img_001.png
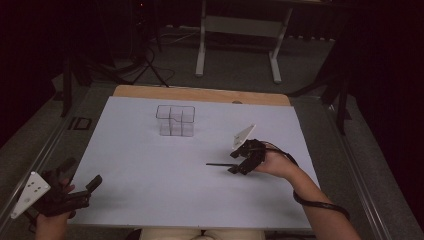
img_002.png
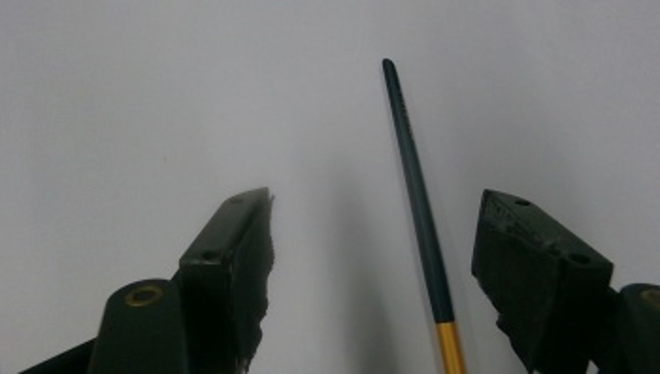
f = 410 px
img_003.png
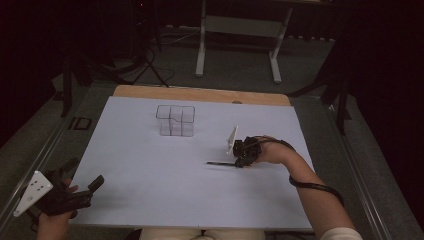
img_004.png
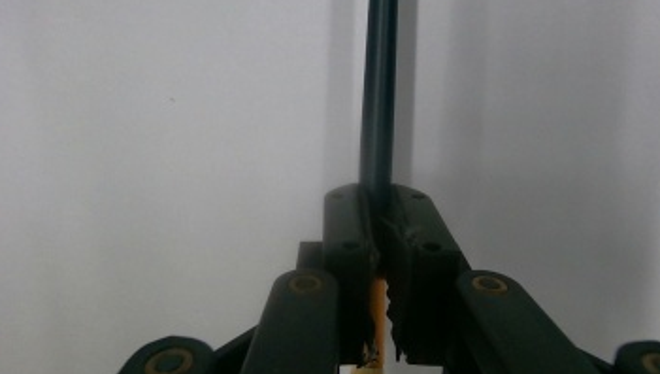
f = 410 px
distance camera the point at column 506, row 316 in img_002 around 8.7 cm
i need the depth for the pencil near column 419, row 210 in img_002 around 16.1 cm
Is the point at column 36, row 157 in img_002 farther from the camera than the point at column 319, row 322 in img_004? yes
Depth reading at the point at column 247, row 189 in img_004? around 12.9 cm
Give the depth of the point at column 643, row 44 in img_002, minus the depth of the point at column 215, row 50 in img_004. 5.5 cm
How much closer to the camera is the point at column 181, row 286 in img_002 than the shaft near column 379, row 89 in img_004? 2.4 cm
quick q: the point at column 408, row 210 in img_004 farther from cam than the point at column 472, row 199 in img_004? no
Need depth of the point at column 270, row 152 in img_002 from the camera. around 17.1 cm
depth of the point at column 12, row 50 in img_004 around 12.5 cm
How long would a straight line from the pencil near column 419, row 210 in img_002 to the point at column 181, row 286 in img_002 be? around 10.8 cm
